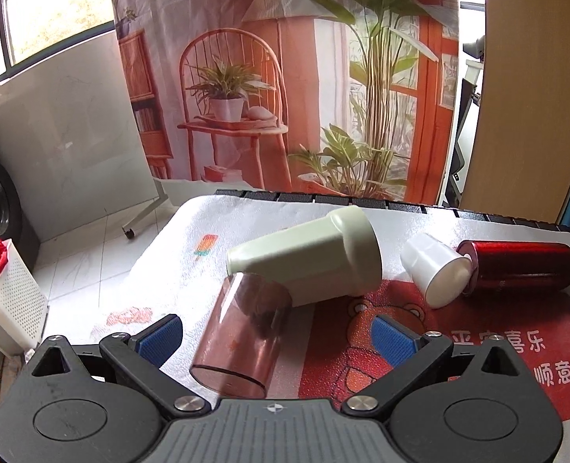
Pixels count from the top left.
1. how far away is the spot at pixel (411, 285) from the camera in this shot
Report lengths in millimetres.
304 millimetres
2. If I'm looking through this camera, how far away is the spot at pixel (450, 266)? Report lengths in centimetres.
24.8 centimetres
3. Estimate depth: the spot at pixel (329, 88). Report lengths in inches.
29.6 inches
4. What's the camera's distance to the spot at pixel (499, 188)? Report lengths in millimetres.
622 millimetres
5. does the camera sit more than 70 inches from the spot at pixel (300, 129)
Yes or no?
no
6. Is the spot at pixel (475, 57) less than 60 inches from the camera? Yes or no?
yes
